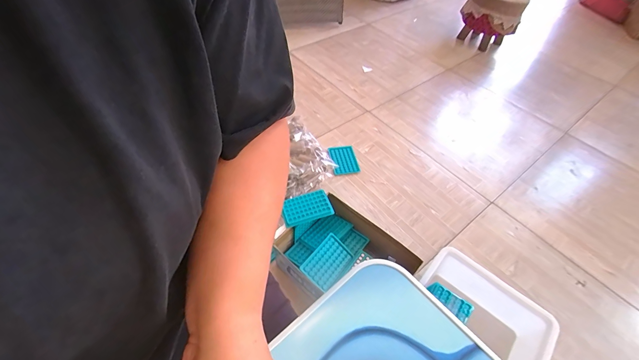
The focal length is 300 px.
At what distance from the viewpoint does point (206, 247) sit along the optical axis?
0.733 feet

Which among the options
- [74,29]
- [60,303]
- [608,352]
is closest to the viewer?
[74,29]

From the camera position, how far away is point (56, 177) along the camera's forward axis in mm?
141

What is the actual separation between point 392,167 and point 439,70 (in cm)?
74.9

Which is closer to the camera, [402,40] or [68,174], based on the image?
[68,174]

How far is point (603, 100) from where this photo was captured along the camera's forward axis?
151.1cm

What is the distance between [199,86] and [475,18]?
6.091 feet

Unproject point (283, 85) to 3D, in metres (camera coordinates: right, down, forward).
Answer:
(-0.032, -0.084, 0.264)

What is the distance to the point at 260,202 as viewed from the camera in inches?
9.94

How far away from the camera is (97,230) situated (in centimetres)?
15.7

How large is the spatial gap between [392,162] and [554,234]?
56.6 centimetres

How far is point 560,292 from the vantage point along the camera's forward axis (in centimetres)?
85.9

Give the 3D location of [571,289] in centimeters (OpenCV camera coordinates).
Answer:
(73.5, 31.8, 86.7)

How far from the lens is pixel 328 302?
0.284m

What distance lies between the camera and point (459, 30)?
174.8 cm

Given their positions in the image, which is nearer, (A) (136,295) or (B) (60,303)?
(B) (60,303)

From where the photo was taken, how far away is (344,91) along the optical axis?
137.1 centimetres

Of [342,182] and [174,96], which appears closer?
[174,96]

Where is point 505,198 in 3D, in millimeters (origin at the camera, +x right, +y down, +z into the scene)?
(664, 67, 1060)

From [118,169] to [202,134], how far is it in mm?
60

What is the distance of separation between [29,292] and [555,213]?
4.280 ft

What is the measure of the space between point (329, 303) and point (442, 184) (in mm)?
903

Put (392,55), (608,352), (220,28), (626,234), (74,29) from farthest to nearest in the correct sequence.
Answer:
1. (392,55)
2. (626,234)
3. (608,352)
4. (220,28)
5. (74,29)
